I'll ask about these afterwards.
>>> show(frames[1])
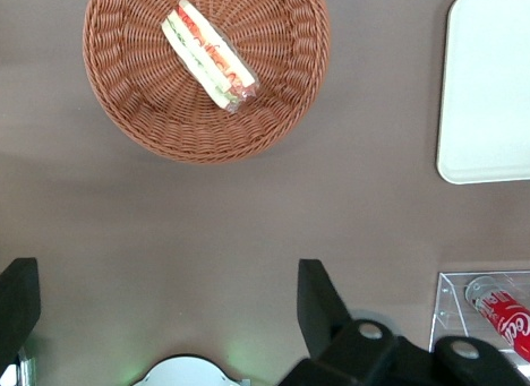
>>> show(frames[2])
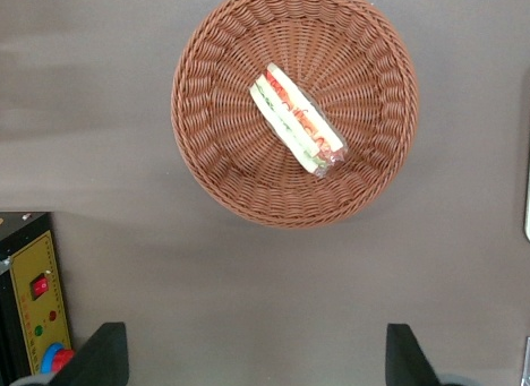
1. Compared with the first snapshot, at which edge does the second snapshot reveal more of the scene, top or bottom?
Top.
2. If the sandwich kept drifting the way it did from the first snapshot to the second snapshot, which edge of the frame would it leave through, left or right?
Right.
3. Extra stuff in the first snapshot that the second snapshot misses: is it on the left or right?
Right.
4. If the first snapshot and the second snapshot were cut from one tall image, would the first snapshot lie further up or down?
Down.
